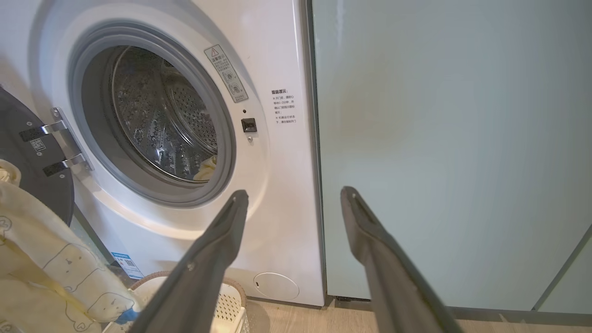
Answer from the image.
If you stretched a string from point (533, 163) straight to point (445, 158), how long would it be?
11.5 centimetres.
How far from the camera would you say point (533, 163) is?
29.1 centimetres.
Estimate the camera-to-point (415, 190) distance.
34.1 centimetres.
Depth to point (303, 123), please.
32.0 centimetres.
